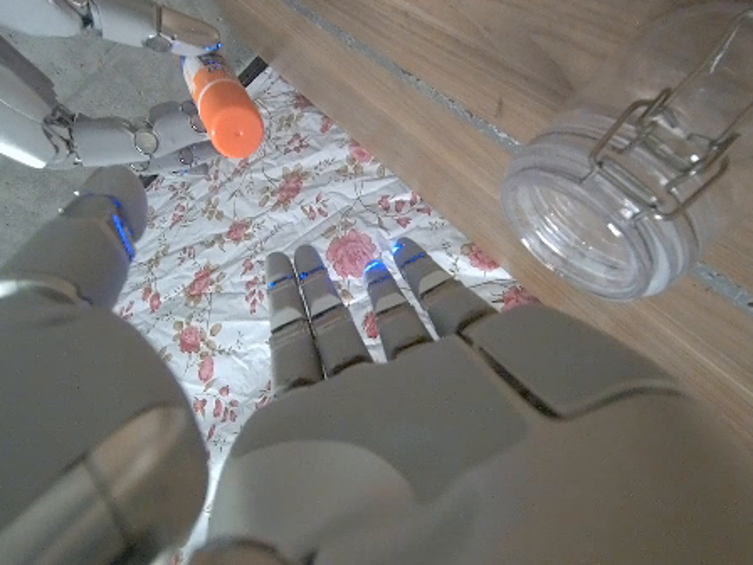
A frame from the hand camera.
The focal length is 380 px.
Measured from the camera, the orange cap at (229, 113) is 173 mm away.
